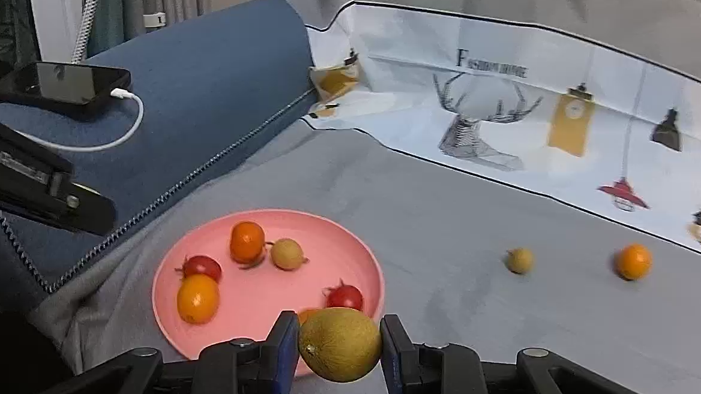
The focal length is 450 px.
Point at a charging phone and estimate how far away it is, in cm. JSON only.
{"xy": [76, 92], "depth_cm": 34.7}
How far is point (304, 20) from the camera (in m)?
0.663
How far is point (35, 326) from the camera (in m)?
0.311
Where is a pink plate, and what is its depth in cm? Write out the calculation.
Position in the image: (256, 294)
Endpoints: (152, 298), (371, 253)
Span in the image = √((371 - 152)² + (298 - 253)²) = 224 px
True span ≈ 19.8 cm
Distance from the camera = focal length · true span / span in the image = 450 · 19.8 / 224 = 39.8 cm
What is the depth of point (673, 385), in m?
0.301
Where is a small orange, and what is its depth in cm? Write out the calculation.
Position in the image: (196, 300)
Endpoints: (198, 274), (198, 324)
Span in the image = 324 - 274 = 50 px
True span ≈ 4.1 cm
Distance from the camera = focal length · true span / span in the image = 450 · 4.1 / 50 = 36.9 cm
